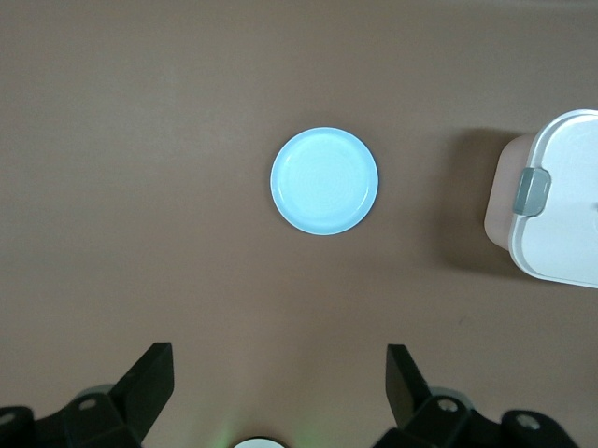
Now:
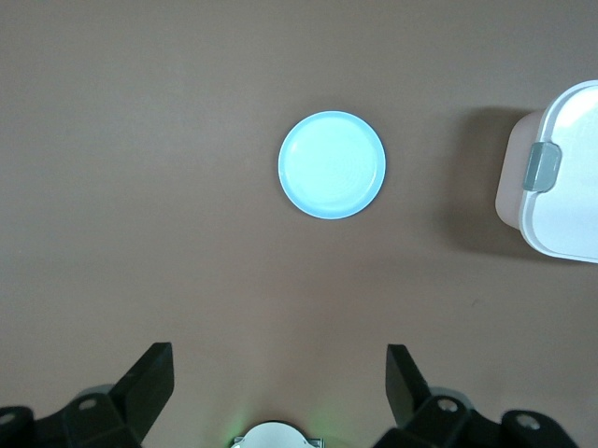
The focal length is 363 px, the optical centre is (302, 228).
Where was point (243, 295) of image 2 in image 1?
[231, 309]
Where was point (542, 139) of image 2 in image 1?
[532, 164]
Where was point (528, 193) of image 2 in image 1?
[518, 217]
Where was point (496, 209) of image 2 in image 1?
[485, 229]
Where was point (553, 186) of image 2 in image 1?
[542, 210]
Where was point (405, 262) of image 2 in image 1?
[395, 279]
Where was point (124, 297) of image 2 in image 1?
[108, 309]
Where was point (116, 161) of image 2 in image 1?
[104, 170]
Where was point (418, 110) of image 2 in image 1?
[411, 129]
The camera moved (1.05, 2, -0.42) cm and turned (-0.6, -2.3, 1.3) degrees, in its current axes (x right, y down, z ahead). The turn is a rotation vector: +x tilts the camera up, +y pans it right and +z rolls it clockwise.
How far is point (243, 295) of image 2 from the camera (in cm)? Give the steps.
Match in image 1: (231, 309)
Lens distortion: small
Corrected for the turn = (231, 309) rotated by (0.6, 2.3, -1.3) degrees = (248, 306)
Disparity in y = 306 − 295 = 11 px
Pixels from centre = 306 − 228 = 78 px
Depth = (focal length × move down − pixels from centre × move ahead) / disparity = (363 × 2 − 78 × (-0.42)) / 11 = (726 − (-32.76)) / 11 = 758.76 / 11 = 69.0 cm
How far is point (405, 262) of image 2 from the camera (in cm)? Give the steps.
Match in image 1: (395, 279)
Lens distortion: small
Corrected for the turn = (395, 279) rotated by (0.6, 2.3, -1.3) degrees = (412, 273)
Disparity in y = 273 − 262 = 11 px
Pixels from centre = 273 − 228 = 45 px
Depth = (focal length × move down − pixels from centre × move ahead) / disparity = (363 × 2 − 45 × (-0.42)) / 11 = (726 − (-18.9)) / 11 = 744.9 / 11 = 67.7 cm
